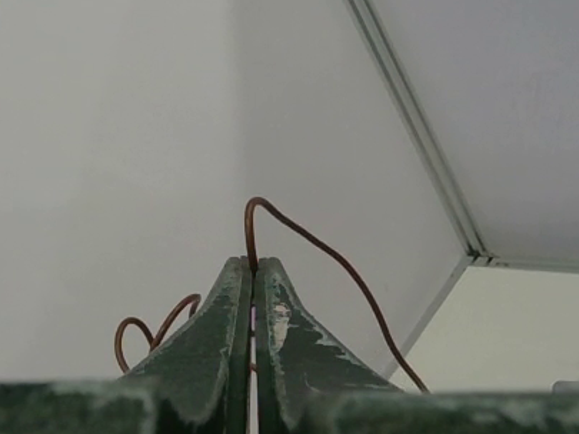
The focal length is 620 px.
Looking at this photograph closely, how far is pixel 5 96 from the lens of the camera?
0.626m

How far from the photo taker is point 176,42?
2.482ft

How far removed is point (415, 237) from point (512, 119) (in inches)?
9.82

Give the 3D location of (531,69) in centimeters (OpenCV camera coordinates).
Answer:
(33.5, -20.6, 86.4)

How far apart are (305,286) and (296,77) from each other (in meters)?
0.300

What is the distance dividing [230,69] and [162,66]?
0.102 m

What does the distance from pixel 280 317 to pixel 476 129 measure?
0.943 m

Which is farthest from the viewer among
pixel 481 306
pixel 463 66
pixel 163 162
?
pixel 481 306

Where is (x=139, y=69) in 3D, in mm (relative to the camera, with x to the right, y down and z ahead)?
(-180, -177, 724)

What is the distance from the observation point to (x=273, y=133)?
2.811 ft

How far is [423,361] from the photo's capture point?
0.960 m

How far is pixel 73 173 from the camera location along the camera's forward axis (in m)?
0.674

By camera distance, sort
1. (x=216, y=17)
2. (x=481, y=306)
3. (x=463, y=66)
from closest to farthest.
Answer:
1. (x=216, y=17)
2. (x=463, y=66)
3. (x=481, y=306)

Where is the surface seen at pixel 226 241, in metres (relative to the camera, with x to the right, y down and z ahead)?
(-0.083, 0.032, 0.805)

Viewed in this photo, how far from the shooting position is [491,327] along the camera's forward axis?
0.947m

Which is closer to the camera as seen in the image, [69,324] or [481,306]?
[69,324]

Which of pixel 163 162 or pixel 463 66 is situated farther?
pixel 463 66

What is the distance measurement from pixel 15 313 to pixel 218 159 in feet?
1.006

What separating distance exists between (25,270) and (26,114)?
165mm

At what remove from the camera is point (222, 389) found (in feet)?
0.246

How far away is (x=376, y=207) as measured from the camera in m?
0.992

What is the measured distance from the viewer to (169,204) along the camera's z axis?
75.2 centimetres

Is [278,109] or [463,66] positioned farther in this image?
[463,66]
